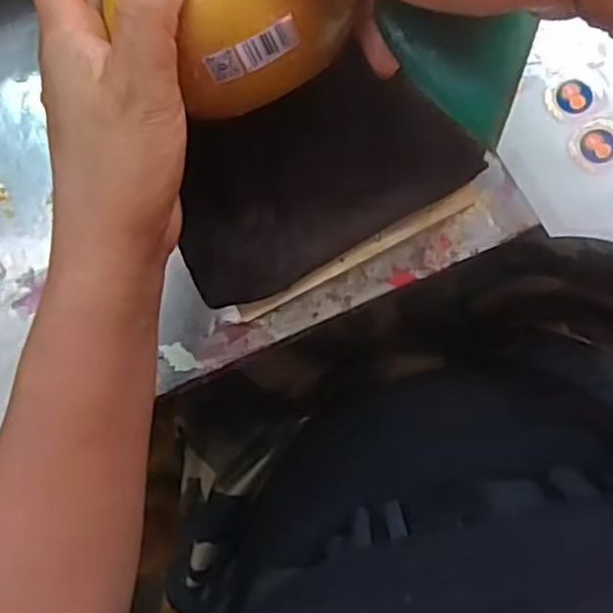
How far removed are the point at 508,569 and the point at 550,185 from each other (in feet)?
0.598

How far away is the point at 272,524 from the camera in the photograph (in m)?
0.395

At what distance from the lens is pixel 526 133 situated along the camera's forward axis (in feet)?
1.132

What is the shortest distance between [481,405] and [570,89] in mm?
171

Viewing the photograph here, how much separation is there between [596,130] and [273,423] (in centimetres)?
25.2

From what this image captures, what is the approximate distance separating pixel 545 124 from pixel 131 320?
0.224m

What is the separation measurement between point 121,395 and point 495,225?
19.6cm

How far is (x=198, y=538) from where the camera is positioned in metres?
0.447

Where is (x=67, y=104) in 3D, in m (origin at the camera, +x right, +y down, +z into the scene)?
(-0.083, -0.071, 0.231)

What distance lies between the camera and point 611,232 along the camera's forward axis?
343mm

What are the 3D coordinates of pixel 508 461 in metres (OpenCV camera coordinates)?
(0.097, 0.074, 0.358)

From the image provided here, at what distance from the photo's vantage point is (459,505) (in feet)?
1.099

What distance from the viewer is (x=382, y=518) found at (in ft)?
1.115

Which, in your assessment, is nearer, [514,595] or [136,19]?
[136,19]

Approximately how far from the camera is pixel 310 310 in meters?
0.356

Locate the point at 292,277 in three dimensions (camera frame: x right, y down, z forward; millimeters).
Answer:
(-7, -14, 311)

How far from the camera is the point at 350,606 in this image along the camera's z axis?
0.834ft

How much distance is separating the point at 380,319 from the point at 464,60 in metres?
0.271

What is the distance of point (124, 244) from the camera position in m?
0.240
